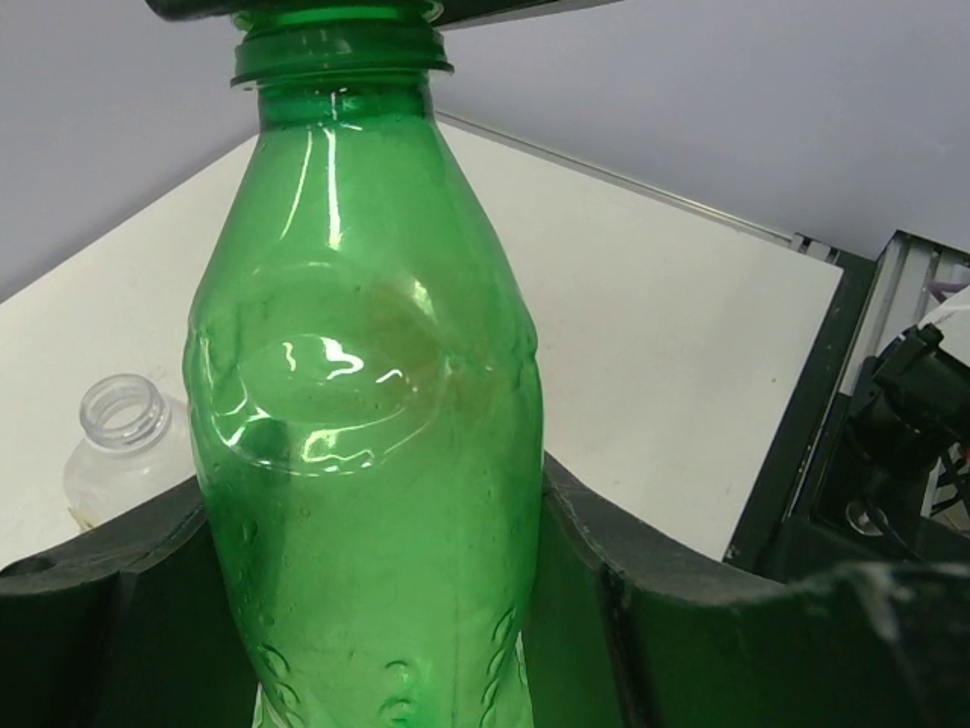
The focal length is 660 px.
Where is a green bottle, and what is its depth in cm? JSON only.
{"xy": [364, 379], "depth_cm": 8.4}
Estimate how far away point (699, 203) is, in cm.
79.3
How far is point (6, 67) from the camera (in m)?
0.577
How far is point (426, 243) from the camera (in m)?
0.087
